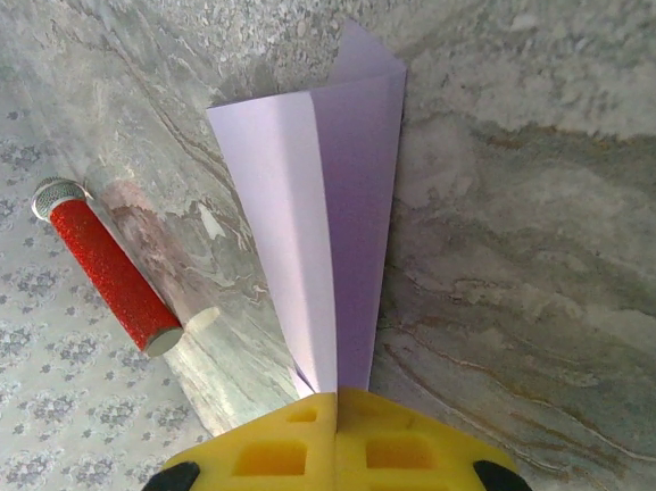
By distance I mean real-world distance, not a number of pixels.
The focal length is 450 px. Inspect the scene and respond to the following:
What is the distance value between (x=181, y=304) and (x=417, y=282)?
289mm

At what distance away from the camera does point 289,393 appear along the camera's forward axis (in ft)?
0.752

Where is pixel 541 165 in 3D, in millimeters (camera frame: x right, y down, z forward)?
(31, -12, 65)

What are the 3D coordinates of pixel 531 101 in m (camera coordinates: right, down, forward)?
(0.028, -0.020, 0.061)

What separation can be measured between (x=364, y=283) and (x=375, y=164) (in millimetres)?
32

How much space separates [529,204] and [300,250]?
0.063 meters

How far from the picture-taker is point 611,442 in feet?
0.259

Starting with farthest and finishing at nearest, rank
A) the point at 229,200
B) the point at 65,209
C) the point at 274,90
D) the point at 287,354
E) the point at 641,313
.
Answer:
the point at 65,209 → the point at 287,354 → the point at 229,200 → the point at 274,90 → the point at 641,313

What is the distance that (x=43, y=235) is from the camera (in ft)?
2.115

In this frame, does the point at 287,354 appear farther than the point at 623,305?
Yes

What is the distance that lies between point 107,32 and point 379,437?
194 mm

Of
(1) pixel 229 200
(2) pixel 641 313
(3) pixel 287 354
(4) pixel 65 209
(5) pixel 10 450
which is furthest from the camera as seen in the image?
(5) pixel 10 450

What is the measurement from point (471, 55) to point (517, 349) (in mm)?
55

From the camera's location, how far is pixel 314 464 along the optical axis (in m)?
0.063

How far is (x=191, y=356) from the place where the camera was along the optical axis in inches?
17.53

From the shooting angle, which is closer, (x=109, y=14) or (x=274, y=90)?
(x=274, y=90)

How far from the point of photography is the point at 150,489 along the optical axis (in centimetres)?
5.9

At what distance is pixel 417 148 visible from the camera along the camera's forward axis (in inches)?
3.23

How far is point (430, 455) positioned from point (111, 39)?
198mm

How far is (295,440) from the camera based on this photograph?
71 mm

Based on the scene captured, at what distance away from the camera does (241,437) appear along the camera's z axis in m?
0.072

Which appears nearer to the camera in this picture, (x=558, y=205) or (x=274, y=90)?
(x=558, y=205)

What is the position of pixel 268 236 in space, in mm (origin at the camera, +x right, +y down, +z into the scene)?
(-18, -3, 139)
